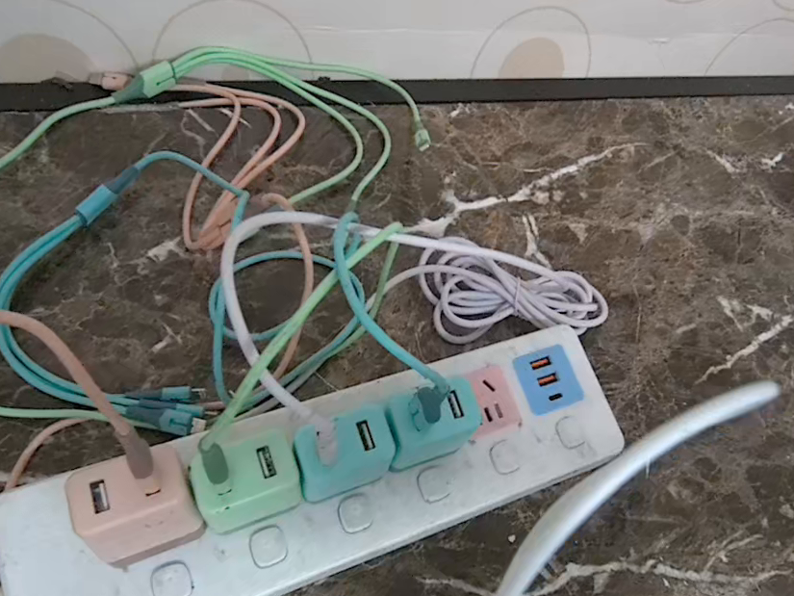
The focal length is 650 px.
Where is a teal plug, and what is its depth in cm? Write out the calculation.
Pixel: (360, 449)
Endpoints: (299, 467), (391, 437)
Size in the image = √((391 - 299)² + (467 - 437)²) = 97 px
Real size ≈ 4.0 cm
Depth = focal length · real size / size in the image = 650 · 4.0 / 97 = 26.8 cm
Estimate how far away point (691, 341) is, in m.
0.44
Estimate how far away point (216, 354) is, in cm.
34.7
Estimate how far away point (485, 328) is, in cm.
39.3
